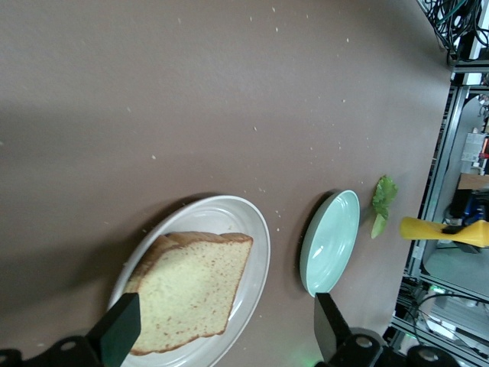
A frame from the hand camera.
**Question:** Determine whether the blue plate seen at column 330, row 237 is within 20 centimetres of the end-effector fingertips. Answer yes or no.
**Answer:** no

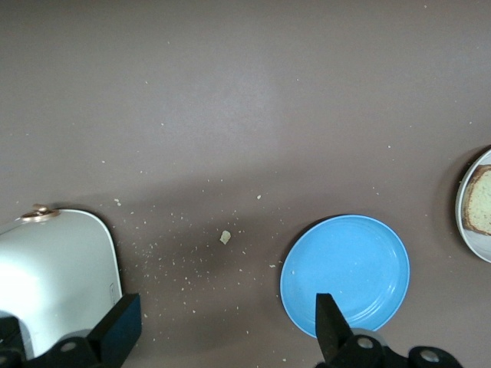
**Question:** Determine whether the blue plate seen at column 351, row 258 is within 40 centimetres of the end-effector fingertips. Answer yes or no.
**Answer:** yes

